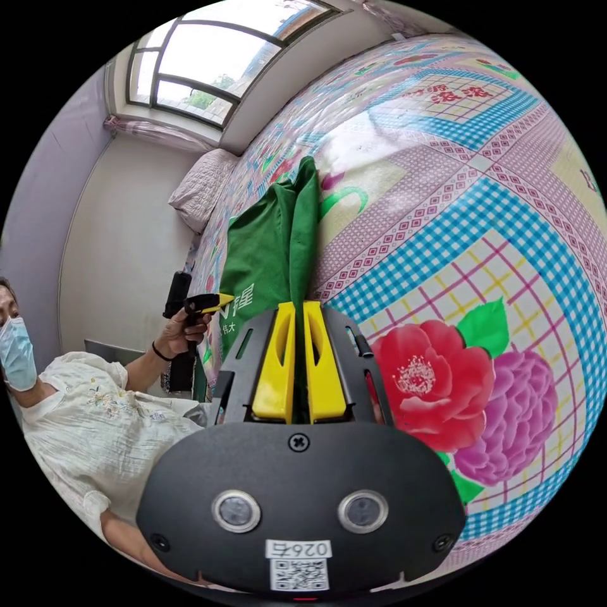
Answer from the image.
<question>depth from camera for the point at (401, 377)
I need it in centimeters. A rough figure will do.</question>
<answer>Approximately 14 centimeters.</answer>
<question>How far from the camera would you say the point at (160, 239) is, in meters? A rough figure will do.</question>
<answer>Approximately 2.35 meters.</answer>
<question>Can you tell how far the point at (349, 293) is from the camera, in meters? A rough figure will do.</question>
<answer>Approximately 0.21 meters.</answer>
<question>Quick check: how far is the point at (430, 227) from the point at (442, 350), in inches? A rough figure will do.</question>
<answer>Approximately 5 inches.</answer>
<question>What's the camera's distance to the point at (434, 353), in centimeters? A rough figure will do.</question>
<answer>Approximately 12 centimeters.</answer>
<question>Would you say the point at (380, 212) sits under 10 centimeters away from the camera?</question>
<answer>No.</answer>
